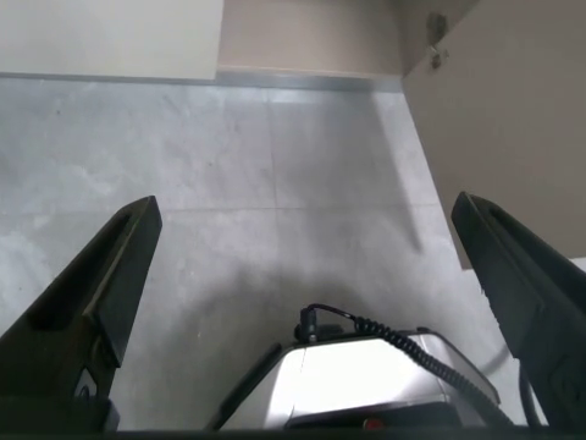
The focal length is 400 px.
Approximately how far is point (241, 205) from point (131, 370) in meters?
0.358

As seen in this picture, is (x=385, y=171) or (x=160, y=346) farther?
(x=385, y=171)

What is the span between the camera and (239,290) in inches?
29.83

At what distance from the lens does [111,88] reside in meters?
0.762

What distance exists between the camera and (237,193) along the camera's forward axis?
2.601ft

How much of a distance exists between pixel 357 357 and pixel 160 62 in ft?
1.781

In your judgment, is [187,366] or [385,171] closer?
[187,366]

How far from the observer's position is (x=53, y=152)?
28.02 inches

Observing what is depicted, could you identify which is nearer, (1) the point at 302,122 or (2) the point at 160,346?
(2) the point at 160,346

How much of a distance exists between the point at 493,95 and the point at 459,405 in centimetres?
45.3

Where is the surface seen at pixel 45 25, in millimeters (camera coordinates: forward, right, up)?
(525, -334, 263)

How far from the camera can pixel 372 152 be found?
888mm

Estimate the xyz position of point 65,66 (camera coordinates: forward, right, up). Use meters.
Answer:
(0.616, -0.360, 0.242)

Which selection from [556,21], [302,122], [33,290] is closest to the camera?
[556,21]

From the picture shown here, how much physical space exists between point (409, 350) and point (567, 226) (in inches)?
10.47

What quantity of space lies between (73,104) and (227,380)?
1.932ft

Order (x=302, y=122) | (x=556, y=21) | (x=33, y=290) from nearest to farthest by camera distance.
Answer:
(x=556, y=21)
(x=33, y=290)
(x=302, y=122)

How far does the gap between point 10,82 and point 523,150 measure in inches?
34.22

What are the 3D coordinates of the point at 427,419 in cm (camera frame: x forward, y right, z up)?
(55.7, 18.7, -27.8)

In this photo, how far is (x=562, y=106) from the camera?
0.514 meters

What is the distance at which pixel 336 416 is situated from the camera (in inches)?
20.50

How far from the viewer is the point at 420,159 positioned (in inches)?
36.08

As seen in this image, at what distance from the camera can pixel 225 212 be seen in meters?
0.779
